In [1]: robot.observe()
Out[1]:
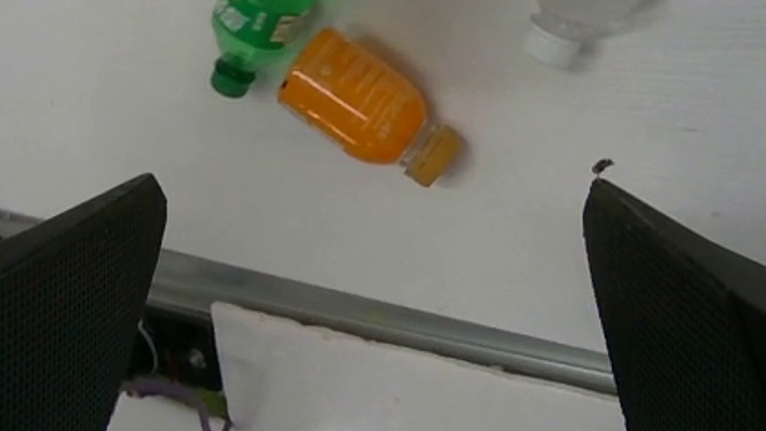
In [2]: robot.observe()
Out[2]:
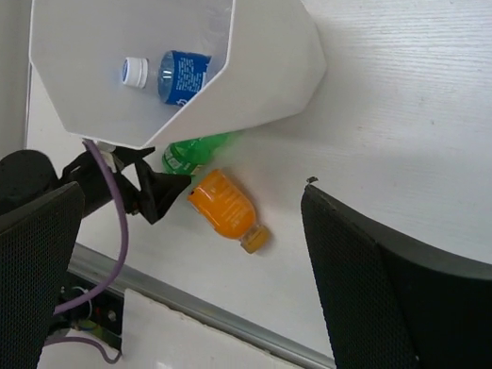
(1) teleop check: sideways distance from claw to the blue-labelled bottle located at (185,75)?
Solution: 0.7 in left.
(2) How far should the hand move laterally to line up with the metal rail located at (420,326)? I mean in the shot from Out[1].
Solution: 0.8 in right.
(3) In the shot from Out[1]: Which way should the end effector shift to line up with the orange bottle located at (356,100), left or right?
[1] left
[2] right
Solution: 1
